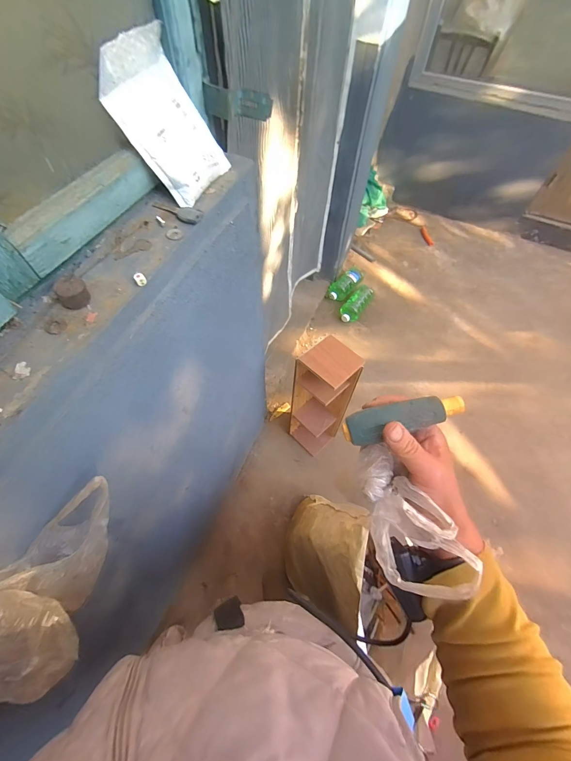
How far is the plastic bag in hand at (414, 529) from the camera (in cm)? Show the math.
Edge pixels: (362, 449), (467, 600)
Actual size ≈ 16.2 cm
Apparent size = √((467 − 362)² + (600 − 449)²) = 184 px
Focal length ≈ 320 px
Distance from the camera = focal length × actual size ÷ apparent size = 320 × 16.2 ÷ 184 = 28.2 cm
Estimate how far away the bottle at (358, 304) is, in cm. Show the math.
Edge pixels: (368, 287), (342, 322)
Actual size ≈ 23.3 cm
Apparent size = √((368 − 342)² + (322 − 287)²) = 44 px
Distance from the camera = focal length × actual size ÷ apparent size = 320 × 23.3 ÷ 44 = 169.5 cm
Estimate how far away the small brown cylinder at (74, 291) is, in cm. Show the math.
Edge pixels: (53, 293), (90, 293)
Actual size ≈ 4.2 cm
Apparent size = 90 − 53 = 37 px
Distance from the camera = focal length × actual size ÷ apparent size = 320 × 4.2 ÷ 37 = 36.3 cm
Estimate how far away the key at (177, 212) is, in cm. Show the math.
Edge pixels: (152, 206), (202, 214)
Actual size ≈ 7.5 cm
Apparent size = √((202 − 152)² + (214 − 206)²) = 51 px
Distance from the camera = focal length × actual size ÷ apparent size = 320 × 7.5 ÷ 51 = 47.1 cm
